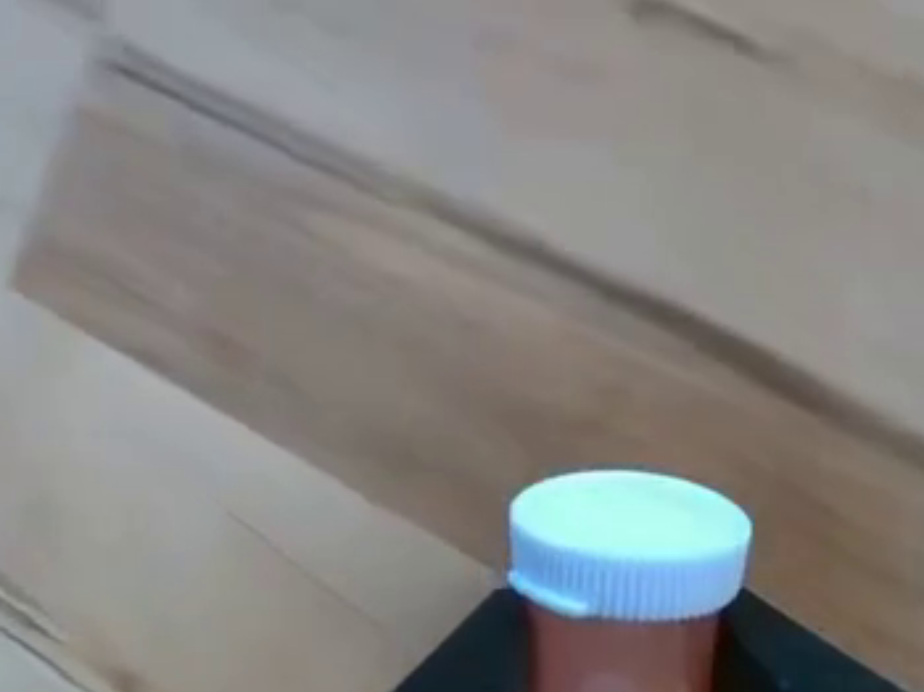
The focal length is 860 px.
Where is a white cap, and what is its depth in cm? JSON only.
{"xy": [632, 540], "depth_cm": 9.1}
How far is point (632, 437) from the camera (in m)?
0.118
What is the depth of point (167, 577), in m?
0.132
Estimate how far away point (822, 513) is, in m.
0.115
